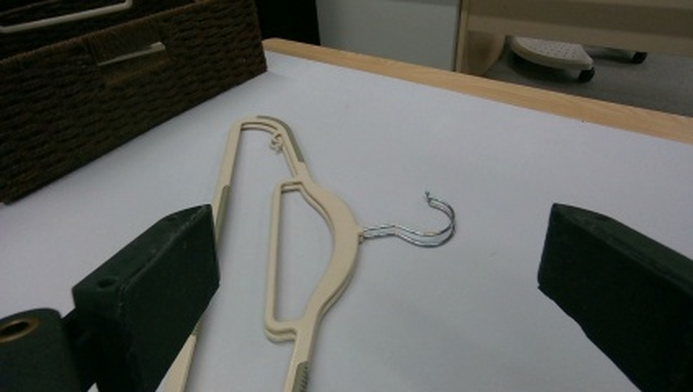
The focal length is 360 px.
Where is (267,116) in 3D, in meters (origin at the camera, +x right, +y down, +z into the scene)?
(-0.096, -0.099, 0.436)

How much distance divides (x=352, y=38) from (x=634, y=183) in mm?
1585

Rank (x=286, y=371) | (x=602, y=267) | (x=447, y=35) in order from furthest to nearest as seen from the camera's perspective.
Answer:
(x=447, y=35) → (x=286, y=371) → (x=602, y=267)

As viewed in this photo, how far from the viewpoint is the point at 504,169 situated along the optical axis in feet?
1.09

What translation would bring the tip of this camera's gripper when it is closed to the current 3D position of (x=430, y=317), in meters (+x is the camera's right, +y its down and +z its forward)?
(0.047, 0.071, 0.120)

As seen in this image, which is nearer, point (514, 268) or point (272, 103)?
point (514, 268)

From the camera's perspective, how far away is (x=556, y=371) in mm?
201

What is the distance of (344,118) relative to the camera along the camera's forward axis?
1.403 feet

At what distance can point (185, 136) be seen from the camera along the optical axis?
1.417 feet

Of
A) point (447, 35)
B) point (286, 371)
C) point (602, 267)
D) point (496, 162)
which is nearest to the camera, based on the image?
point (602, 267)

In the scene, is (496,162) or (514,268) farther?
(496,162)

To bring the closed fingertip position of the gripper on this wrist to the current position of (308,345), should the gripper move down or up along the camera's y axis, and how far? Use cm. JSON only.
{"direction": "down", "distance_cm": 8.5}

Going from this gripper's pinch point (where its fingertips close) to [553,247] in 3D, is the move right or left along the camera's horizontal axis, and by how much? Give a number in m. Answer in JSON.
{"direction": "right", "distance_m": 0.044}

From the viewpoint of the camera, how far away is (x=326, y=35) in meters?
1.76

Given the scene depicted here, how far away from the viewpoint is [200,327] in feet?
0.79

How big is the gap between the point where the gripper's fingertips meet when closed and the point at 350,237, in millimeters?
171

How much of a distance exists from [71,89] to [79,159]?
7.7 cm

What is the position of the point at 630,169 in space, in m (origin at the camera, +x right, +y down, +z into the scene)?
(0.256, -0.025, 0.316)

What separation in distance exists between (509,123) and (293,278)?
287mm

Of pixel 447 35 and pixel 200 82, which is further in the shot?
pixel 447 35

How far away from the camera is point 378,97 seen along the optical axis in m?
0.46

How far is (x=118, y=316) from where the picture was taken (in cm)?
5.9

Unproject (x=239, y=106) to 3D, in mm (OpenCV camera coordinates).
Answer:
(-142, -121, 477)

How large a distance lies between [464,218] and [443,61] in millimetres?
1380

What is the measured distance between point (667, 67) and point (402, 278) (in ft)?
6.89

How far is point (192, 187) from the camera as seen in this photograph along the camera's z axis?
0.36 meters

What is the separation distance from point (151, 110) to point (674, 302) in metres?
0.50
